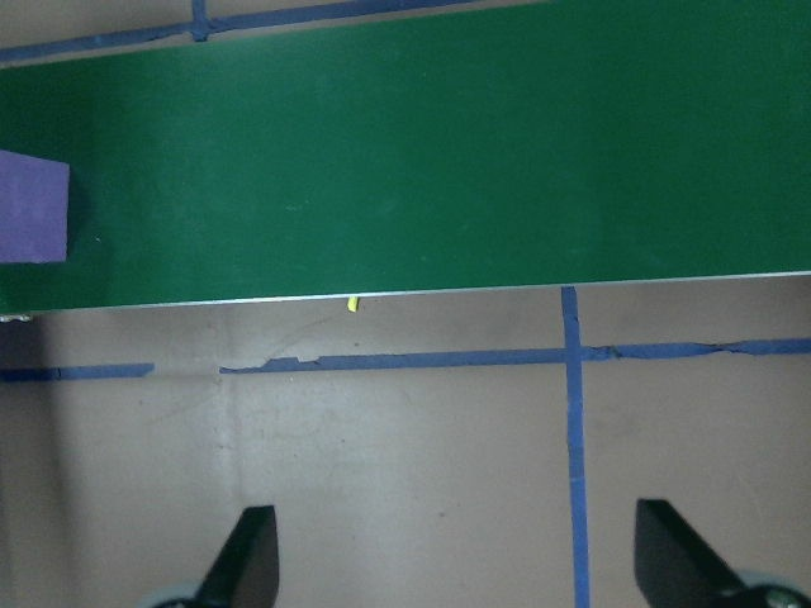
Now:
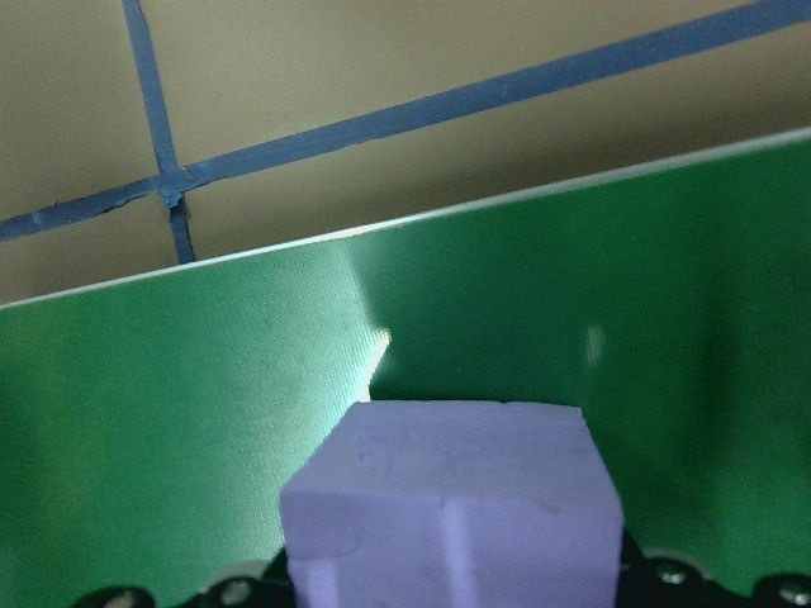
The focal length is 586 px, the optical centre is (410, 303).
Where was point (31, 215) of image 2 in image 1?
[97, 40]
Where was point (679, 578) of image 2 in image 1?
on the gripper
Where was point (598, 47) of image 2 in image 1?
out of view
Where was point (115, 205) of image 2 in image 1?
[161, 40]
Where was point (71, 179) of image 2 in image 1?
[132, 19]
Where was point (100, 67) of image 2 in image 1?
out of view
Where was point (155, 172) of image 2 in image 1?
[192, 23]
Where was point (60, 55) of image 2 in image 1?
out of view
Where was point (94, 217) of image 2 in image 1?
[144, 45]
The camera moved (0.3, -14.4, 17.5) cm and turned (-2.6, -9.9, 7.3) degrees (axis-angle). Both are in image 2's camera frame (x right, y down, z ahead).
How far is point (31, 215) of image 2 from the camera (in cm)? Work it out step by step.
Same point in image 1: (97, 40)
Lens distortion: small
With the camera's turn undone = (97, 40) rotated by (2.6, 9.9, -7.3) degrees = (183, 63)
Parallax in x = 183 - 31 = 152 px
Pixels from centre = 183 - 410 = -227 px
Depth = (focal length · move right - pixels from centre · move ahead) / parallax = (586 · 0.3 - (-227) · 17.5) / 152 = (175.8 - (-3972.5)) / 152 = 4148.3 / 152 = 27.3 cm
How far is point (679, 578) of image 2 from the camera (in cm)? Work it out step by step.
Same point in image 1: it moves with the camera, so can't triangulate
Depth ≈ 10.8 cm
